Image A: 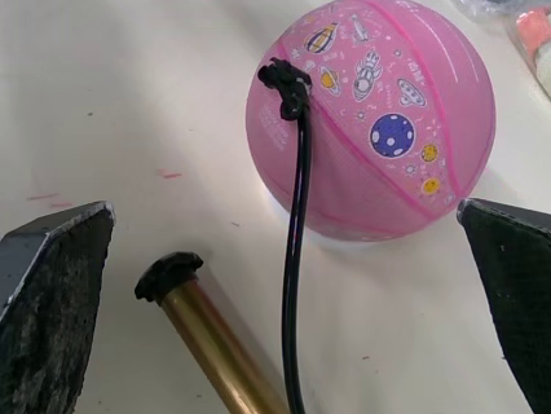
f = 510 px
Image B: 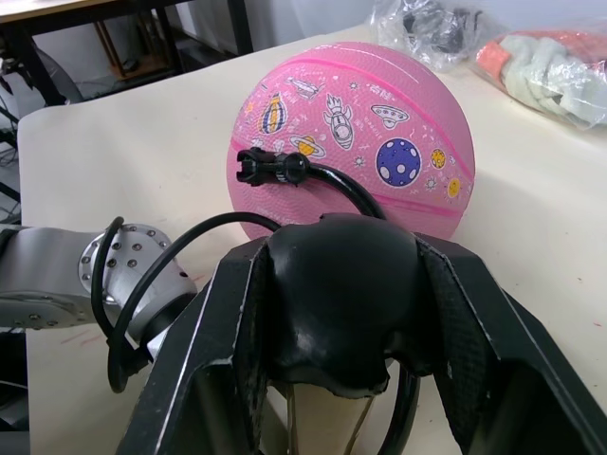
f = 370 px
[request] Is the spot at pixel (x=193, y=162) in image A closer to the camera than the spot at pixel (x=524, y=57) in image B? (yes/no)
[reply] yes
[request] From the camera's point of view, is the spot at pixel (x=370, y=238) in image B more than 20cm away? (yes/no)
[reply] no
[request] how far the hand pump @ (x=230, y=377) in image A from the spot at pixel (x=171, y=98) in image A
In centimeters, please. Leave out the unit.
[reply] 27
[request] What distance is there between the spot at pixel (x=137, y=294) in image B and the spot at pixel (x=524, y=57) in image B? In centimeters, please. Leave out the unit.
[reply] 55
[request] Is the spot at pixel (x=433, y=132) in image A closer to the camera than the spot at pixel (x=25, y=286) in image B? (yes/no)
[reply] no
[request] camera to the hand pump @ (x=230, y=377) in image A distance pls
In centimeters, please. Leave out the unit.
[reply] 30
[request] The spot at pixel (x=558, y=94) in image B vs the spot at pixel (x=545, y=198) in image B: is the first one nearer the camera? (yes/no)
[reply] no
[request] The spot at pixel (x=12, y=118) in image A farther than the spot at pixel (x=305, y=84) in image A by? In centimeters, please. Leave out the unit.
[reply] 11
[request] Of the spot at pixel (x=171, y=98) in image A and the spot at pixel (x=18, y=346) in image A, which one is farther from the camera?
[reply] spot at pixel (x=171, y=98) in image A
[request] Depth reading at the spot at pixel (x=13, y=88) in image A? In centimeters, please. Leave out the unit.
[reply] 43
